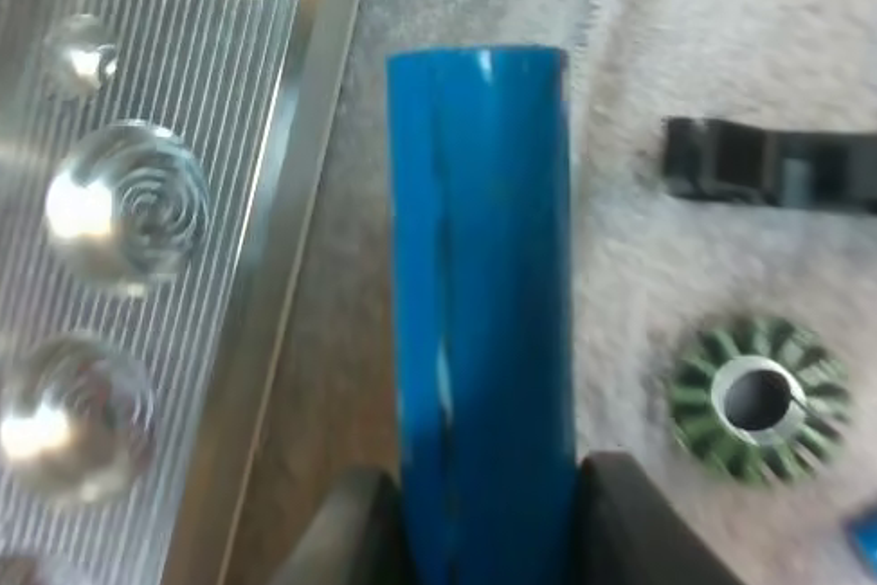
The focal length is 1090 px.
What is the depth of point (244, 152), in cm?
24.4
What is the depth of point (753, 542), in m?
0.275
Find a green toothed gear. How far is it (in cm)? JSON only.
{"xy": [759, 393], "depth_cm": 24.4}
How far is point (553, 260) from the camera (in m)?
0.086
